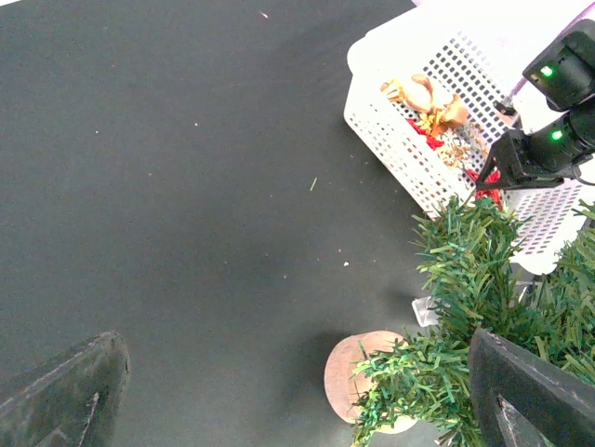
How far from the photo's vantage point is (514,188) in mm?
468

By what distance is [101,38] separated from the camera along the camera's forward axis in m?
0.43

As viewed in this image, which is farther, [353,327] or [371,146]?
[371,146]

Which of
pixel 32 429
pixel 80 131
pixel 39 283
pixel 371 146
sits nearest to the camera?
pixel 32 429

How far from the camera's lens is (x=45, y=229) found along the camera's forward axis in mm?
340

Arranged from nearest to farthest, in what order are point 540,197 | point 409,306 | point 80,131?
1. point 80,131
2. point 409,306
3. point 540,197

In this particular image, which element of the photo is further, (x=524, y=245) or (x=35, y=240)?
(x=524, y=245)

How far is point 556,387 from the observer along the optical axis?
2.52 inches

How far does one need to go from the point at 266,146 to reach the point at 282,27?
21.1cm

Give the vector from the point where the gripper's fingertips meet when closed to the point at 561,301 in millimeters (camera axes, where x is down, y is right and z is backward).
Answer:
(-2, 107, -52)

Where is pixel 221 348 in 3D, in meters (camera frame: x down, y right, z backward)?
(0.121, -0.076, -0.360)

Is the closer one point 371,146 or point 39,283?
point 39,283

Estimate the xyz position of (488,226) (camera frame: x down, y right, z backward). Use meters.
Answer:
(0.000, 0.115, -0.221)

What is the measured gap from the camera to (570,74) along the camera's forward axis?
360 mm

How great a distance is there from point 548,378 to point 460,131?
23.07 inches

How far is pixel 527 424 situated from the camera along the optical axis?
0.07m

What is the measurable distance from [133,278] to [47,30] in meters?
0.30

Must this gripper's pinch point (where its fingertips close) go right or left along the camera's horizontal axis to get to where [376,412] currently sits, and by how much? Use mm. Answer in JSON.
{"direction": "right", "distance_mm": 38}

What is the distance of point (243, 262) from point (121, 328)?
0.13 meters

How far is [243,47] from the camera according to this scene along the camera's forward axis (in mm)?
498

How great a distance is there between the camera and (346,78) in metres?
0.55

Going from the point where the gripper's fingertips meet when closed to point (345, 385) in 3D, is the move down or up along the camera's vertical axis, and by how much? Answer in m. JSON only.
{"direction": "down", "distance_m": 0.121}

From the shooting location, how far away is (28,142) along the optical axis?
36.1 centimetres

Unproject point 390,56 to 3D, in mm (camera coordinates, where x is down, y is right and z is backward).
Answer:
(-237, 128, -507)

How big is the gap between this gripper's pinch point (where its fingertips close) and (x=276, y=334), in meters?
0.30

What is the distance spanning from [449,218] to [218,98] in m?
0.34

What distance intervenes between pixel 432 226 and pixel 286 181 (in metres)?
0.26
